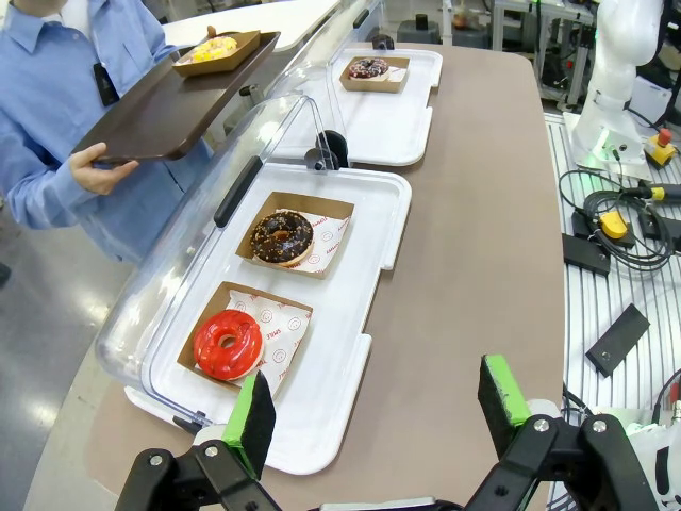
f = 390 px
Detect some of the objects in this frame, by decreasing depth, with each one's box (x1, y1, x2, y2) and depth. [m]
1. chocolate donut: [349, 59, 388, 79], 0.801 m
2. cardboard food tray: [339, 56, 410, 94], 0.776 m
3. white plastic tray: [276, 48, 443, 166], 0.704 m
4. cardboard food tray: [235, 192, 354, 279], 0.585 m
5. chocolate donut: [250, 211, 313, 266], 0.551 m
6. cardboard food tray: [177, 282, 313, 392], 0.510 m
7. clear plastic lid: [96, 1, 380, 425], 0.458 m
8. red glazed donut: [194, 310, 264, 381], 0.440 m
9. white plastic tray: [144, 164, 411, 475], 0.429 m

